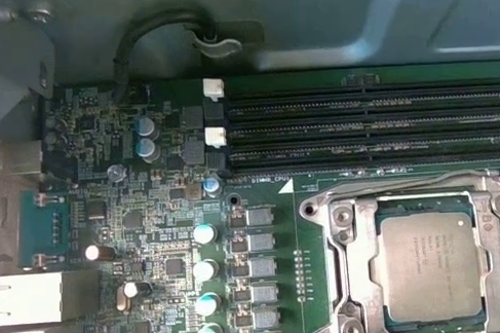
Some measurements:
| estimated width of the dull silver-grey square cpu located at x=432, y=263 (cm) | 4.5 |
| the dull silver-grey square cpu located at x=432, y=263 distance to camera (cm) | 16.6 |
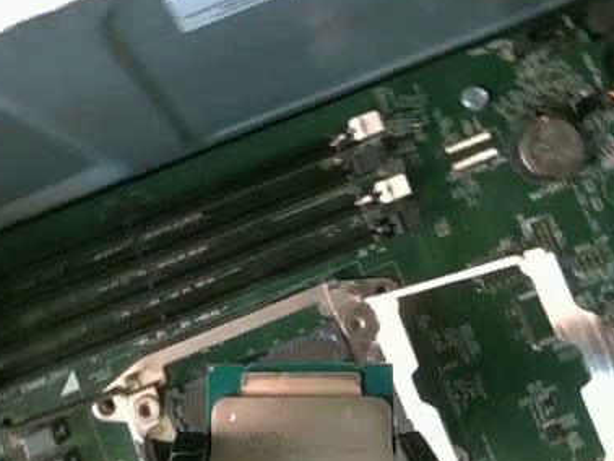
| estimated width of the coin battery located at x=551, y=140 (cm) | 2.3 |
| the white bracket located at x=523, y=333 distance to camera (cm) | 20.3 |
